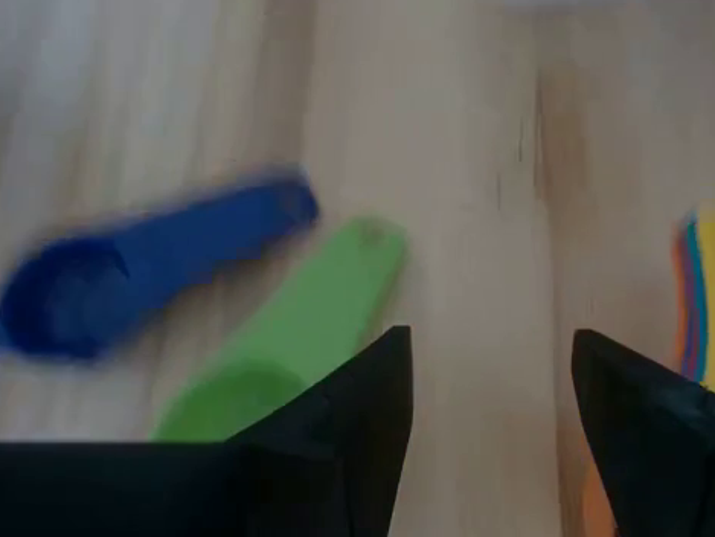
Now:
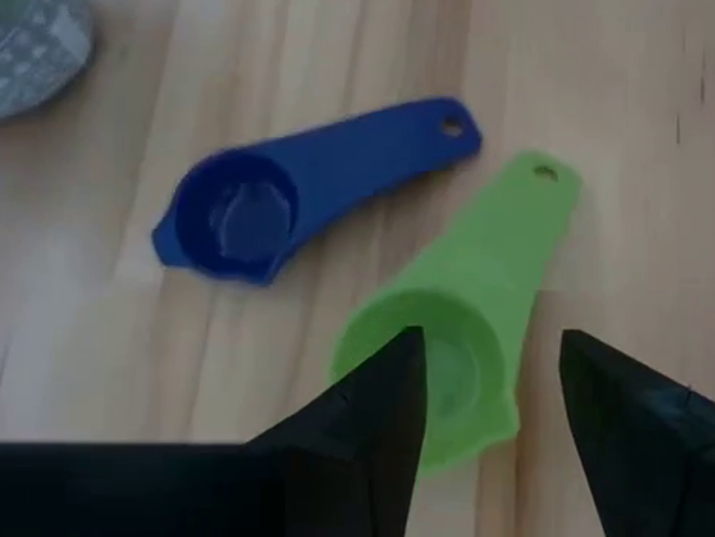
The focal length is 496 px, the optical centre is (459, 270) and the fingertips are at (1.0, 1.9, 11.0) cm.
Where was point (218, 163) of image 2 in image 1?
[56, 251]
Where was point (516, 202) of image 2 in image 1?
[341, 268]
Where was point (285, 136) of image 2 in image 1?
[129, 223]
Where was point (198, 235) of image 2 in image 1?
[31, 321]
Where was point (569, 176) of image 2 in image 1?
[397, 238]
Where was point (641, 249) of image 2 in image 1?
[462, 306]
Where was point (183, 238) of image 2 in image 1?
[12, 325]
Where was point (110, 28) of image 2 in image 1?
out of view
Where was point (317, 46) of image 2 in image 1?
[165, 119]
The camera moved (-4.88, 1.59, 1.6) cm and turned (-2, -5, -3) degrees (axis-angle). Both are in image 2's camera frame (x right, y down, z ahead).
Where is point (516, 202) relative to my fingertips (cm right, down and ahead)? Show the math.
Match in image 1: (341, 268)
Lens distortion: small
Corrected for the turn = (341, 268) rotated by (2, 5, 3) degrees = (387, 246)
Disparity in x = 387 - 516 = -129 px
Pixels from centre = 387 - 459 = -72 px
Depth = (focal length * move right - pixels from centre * move ahead) / disparity = (496 * (-4.88) - (-72) * 1.6) / (-129) = (-2420.48 - (-115.2)) / (-129) = -2305.28 / (-129) = 17.9 cm
Right of the camera = (x - centre x) * depth / focal length = (516 - 459) * 17.9 / 496 = 2.1 cm
Down from the camera = (y - centre y) * depth / focal length = (202 - 270) * 17.9 / 496 = -2.5 cm
From the fingertips = (right, down, depth) - fingertips = (2.1, -2.5, 17.9) - (1.0, 1.9, 11.0) = (1.1, -4.4, 6.9) cm
Would closing now pinch that exact spot? no
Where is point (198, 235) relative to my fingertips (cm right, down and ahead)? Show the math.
Match in image 1: (31, 321)
Lens distortion: small
Corrected for the turn = (31, 321) rotated by (2, 5, 3) degrees = (101, 281)
Disparity in x = 101 - 198 = -97 px
Pixels from centre = 101 - 459 = -358 px
Depth = (focal length * move right - pixels from centre * move ahead) / disparity = (496 * (-4.88) - (-358) * 1.6) / (-97) = (-2420.48 - (-572.8)) / (-97) = -1847.68 / (-97) = 19.0 cm
Right of the camera = (x - centre x) * depth / focal length = (198 - 459) * 19.0 / 496 = -10.0 cm
Down from the camera = (y - centre y) * depth / focal length = (235 - 270) * 19.0 / 496 = -1.3 cm
From the fingertips = (right, down, depth) - fingertips = (-10.0, -1.3, 19.0) - (1.0, 1.9, 11.0) = (-11.0, -3.2, 8.0) cm
Would closing now pinch that exact spot? no
